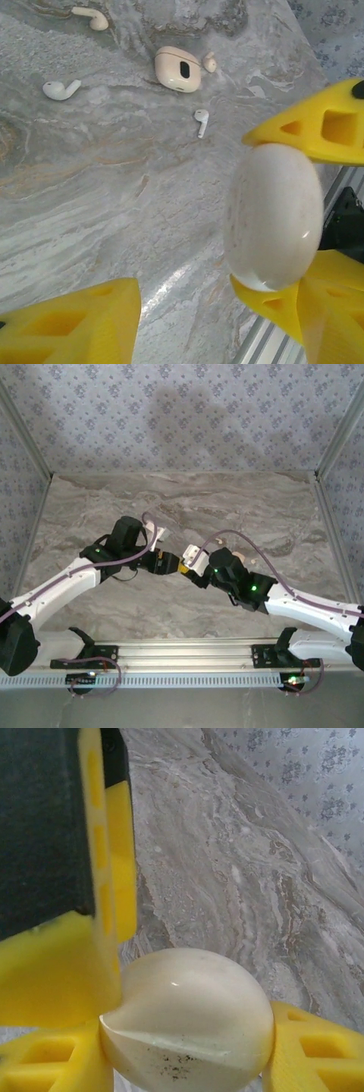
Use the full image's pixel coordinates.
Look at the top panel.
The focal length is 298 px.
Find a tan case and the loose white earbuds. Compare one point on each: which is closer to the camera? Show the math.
Tan case: pixel (177, 68), depth ≈ 30.6 cm
Loose white earbuds: pixel (60, 90), depth ≈ 24.3 cm
Depths: 24.3 < 30.6
Answer: loose white earbuds
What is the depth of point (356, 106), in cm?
8.3
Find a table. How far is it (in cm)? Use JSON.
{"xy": [82, 197], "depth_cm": 24.2}
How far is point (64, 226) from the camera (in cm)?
22.9
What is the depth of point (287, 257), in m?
0.079
